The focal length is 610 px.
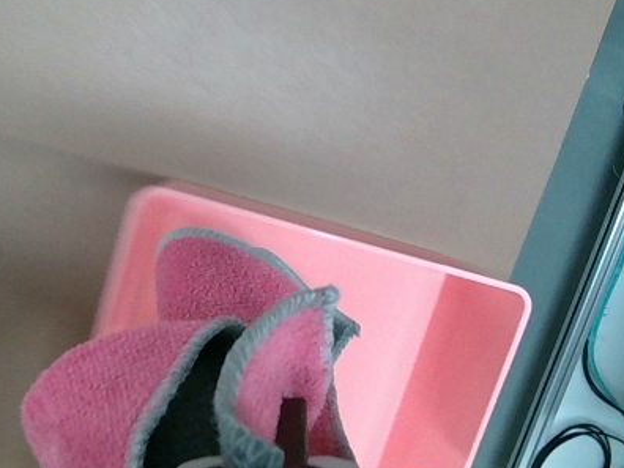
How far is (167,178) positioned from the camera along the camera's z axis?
0.412m

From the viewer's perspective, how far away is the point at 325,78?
1.366 ft

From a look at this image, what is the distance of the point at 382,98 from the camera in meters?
0.427

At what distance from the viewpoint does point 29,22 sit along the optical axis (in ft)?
1.226

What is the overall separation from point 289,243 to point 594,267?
1.099 metres

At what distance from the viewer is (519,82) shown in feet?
1.450

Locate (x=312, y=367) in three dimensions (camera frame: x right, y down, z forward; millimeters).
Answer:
(0, 35, 161)

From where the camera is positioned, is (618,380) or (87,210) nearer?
(87,210)

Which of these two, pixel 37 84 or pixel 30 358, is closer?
pixel 37 84

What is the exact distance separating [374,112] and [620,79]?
1118mm

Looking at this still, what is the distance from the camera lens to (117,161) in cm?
40.3

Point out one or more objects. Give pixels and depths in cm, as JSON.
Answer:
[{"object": "cloth", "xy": [196, 393], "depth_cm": 16.7}]

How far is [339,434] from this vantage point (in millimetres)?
163

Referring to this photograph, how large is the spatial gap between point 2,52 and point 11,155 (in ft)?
0.211

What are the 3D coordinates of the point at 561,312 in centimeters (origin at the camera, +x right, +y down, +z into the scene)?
(57.9, 18.2, 141.3)

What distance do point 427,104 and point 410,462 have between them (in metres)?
0.269

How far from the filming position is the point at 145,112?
40.0 cm

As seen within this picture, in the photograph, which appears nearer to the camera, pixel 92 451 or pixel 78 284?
pixel 92 451
